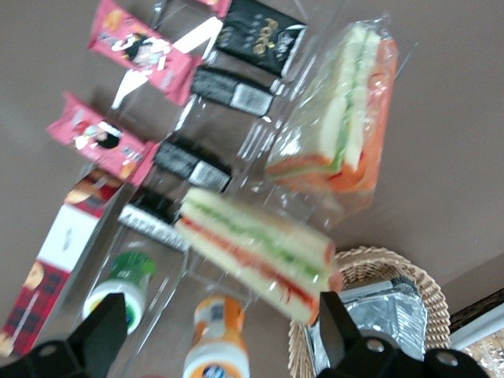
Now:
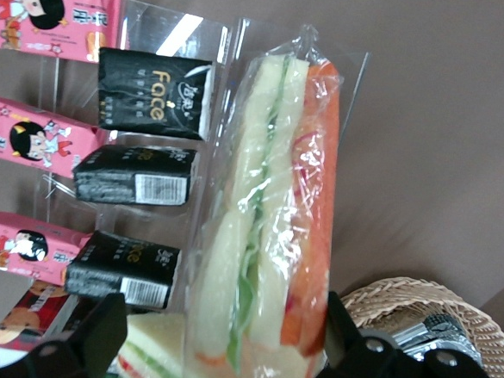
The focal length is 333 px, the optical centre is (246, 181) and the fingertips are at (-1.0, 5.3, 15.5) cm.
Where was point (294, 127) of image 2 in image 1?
[371, 67]
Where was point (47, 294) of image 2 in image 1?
[104, 181]
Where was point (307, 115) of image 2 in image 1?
[379, 64]
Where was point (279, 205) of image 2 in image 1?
[362, 103]
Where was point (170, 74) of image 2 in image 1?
[278, 23]
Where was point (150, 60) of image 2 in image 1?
[267, 10]
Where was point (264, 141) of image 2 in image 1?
[354, 68]
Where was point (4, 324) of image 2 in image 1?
[77, 187]
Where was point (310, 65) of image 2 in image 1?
[382, 38]
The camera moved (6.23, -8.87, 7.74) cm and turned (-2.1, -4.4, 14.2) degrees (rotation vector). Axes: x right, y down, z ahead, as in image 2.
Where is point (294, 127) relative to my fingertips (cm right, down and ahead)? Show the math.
In image 1: (371, 67)
Lens distortion: small
Corrected for the turn = (371, 67) rotated by (2.1, 4.4, -14.2) degrees = (368, 18)
Disparity in y = 18 − 127 = -109 px
Pixels from centre = 18 − 181 = -163 px
Depth = (focal length × move down − pixels from centre × move ahead) ÷ disparity = (333 × (-8.87) − (-163) × 7.74) ÷ (-109) = (-2953.71 − (-1261.62)) ÷ (-109) = -1692.09 ÷ (-109) = 15.5 cm
Right of the camera = (x − centre x) × depth ÷ focal length = (294 − 246) × 15.5 ÷ 333 = 2.2 cm
Down from the camera = (y − centre y) × depth ÷ focal length = (127 − 181) × 15.5 ÷ 333 = -2.5 cm
From the fingertips = (right, down, depth) − fingertips = (2.2, -2.5, 15.5) − (-1.0, 5.3, 15.5) = (3.2, -7.8, 0.0) cm
Between the fingers? no
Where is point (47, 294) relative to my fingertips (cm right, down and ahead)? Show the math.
In image 1: (104, 181)
Lens distortion: small
Corrected for the turn = (104, 181) rotated by (2.1, 4.4, -14.2) degrees = (136, 200)
Disparity in y = 200 − 294 = -94 px
Pixels from centre = 200 − 181 = 19 px
Depth = (focal length × move down − pixels from centre × move ahead) ÷ disparity = (333 × (-8.87) − 19 × 7.74) ÷ (-94) = (-2953.71 − 147.06) ÷ (-94) = -3100.77 ÷ (-94) = 33.0 cm
Right of the camera ≈ -20.0 cm
Down from the camera ≈ 11.4 cm
From the fingertips = (right, down, depth) − fingertips = (-20.0, 11.4, 33.0) − (-1.0, 5.3, 15.5) = (-19.0, 6.1, 17.5) cm
Between the fingers? no
